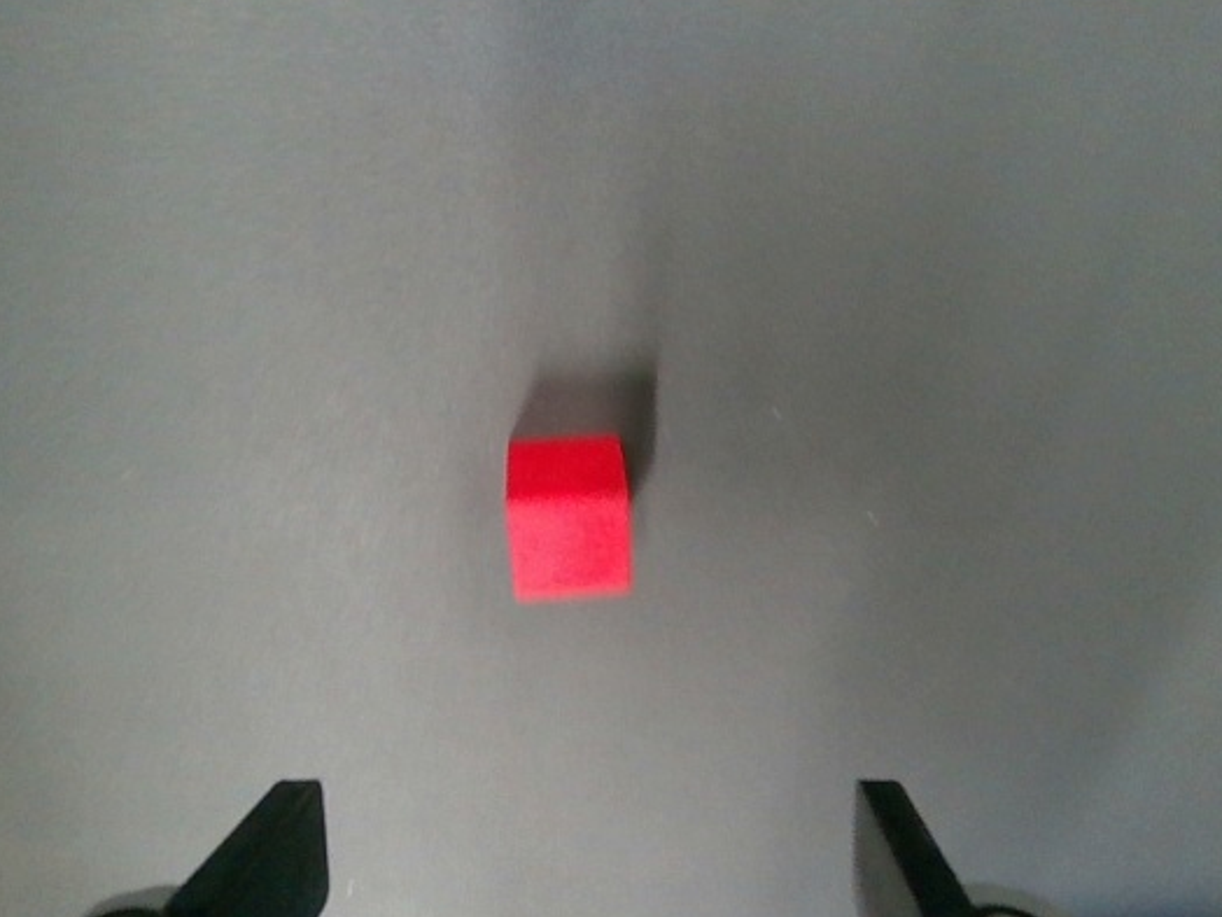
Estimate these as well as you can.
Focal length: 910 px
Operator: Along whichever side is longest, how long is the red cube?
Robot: 4.9 centimetres
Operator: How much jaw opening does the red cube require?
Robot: 3.3 centimetres
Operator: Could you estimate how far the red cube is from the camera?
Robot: 25.7 centimetres
